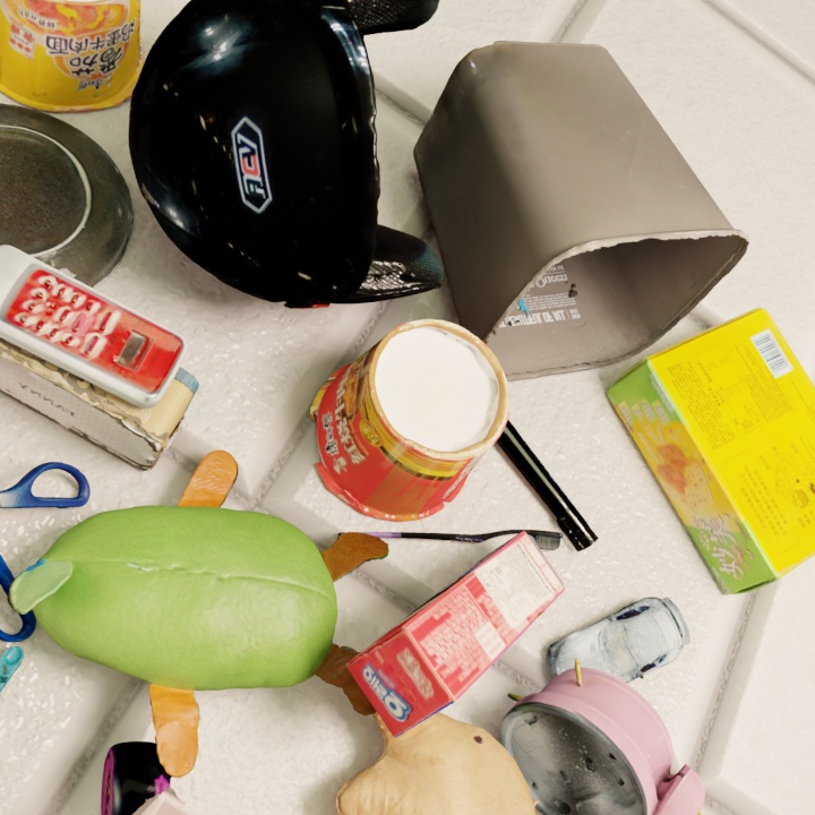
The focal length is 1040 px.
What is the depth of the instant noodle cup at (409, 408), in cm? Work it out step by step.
Edges: (409, 321), (409, 520)
Actual size ≈ 14.8 cm
Size in the image = 520 - 321 = 199 px
Depth = focal length * actual size / size in the image = 1040 * 14.8 / 199 = 77.3 cm
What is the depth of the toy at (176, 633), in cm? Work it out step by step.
Edges: (156, 753), (385, 542)
Actual size ≈ 20.3 cm
Size in the image = sqrt((385 - 156)^2 + (753 - 542)^2) = 311 px
Depth = focal length * actual size / size in the image = 1040 * 20.3 / 311 = 67.9 cm
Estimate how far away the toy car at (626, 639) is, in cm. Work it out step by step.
Edges: (550, 677), (680, 611)
Actual size ≈ 11.3 cm
Size in the image = sqrt((680 - 550)^2 + (677 - 611)^2) = 146 px
Depth = focal length * actual size / size in the image = 1040 * 11.3 / 146 = 80.5 cm
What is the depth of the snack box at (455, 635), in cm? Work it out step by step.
Edges: (371, 704), (552, 567)
Actual size ≈ 15.4 cm
Size in the image = sqrt((552 - 371)^2 + (704 - 567)^2) = 227 px
Depth = focal length * actual size / size in the image = 1040 * 15.4 / 227 = 70.6 cm
